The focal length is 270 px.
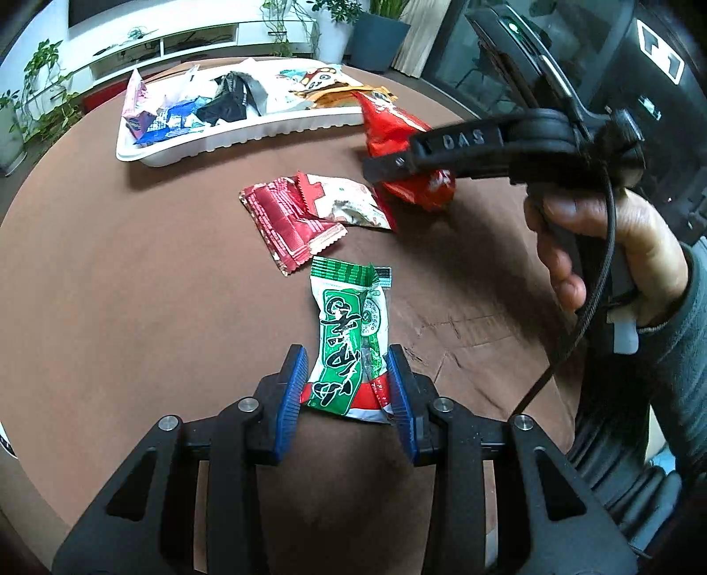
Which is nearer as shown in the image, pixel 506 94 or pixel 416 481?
pixel 416 481

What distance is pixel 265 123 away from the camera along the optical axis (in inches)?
7.27

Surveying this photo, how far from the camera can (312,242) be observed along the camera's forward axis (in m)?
0.152

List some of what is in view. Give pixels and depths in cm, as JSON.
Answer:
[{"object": "brown round table", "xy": [133, 288], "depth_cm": 11.5}, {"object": "bag", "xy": [398, 133], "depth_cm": 16.1}, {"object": "white tray", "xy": [230, 137], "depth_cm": 17.9}]

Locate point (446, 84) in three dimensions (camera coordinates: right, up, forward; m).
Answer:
(0.957, 1.904, 1.925)

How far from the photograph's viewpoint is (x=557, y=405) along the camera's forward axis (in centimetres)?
13.9

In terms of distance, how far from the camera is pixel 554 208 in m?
0.101

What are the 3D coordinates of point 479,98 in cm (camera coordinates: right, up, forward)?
(126.0, 175.6, 187.8)

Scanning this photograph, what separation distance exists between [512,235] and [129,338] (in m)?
0.298

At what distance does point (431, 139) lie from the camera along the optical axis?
0.116m

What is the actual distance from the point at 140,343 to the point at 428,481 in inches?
6.29

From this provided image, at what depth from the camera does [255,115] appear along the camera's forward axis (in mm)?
207

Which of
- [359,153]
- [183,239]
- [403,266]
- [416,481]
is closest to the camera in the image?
[416,481]

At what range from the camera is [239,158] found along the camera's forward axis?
0.180 metres

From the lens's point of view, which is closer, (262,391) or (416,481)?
(262,391)

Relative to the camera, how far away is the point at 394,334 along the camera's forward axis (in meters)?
0.142

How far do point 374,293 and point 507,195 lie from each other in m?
0.233

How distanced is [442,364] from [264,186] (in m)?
0.153
